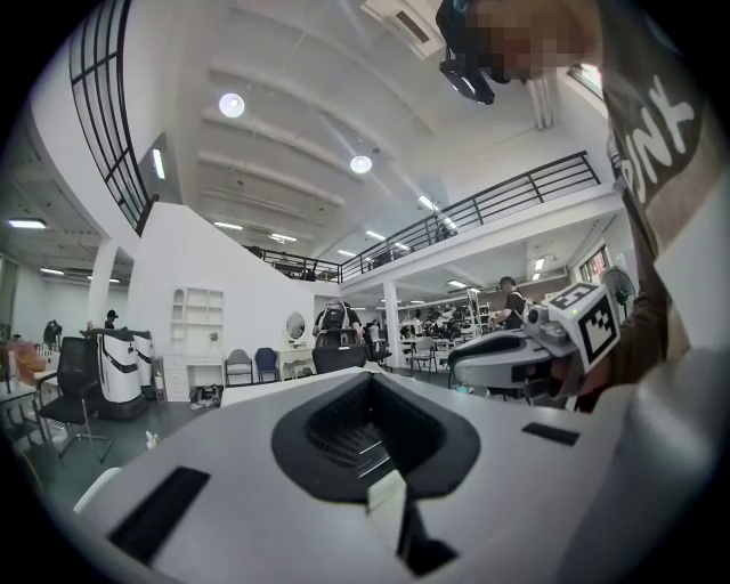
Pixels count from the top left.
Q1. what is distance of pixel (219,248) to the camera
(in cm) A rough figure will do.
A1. 276 cm

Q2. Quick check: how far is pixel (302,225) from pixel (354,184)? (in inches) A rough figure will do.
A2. 107 in

